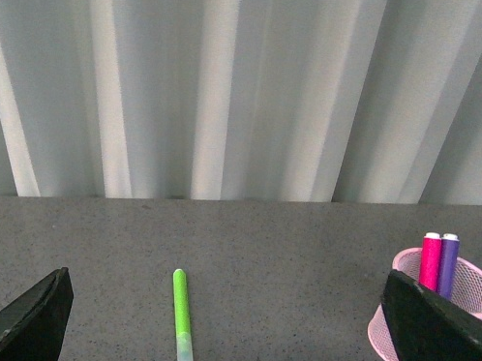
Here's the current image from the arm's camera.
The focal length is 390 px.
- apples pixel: Apples not found.
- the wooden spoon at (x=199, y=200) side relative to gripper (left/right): Not in frame.
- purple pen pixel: (x=449, y=263)
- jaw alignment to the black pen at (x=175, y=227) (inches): Not in frame.
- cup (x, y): (x=477, y=293)
